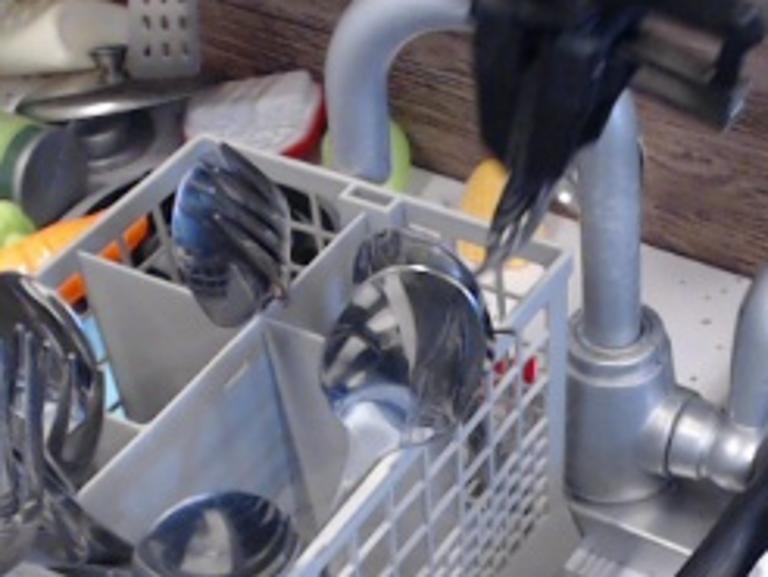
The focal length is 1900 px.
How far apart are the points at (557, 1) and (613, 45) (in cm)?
2.2
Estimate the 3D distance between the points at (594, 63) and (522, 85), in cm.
3.7
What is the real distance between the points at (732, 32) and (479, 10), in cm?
6.5
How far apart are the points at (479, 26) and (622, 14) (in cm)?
3.7
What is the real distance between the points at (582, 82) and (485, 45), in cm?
2.8
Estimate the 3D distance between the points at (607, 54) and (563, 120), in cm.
2.5
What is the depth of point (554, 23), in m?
0.469
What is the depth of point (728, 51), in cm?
45.1
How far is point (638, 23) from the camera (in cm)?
46.7
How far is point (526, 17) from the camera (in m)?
0.469
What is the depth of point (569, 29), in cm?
46.3
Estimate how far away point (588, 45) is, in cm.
45.7
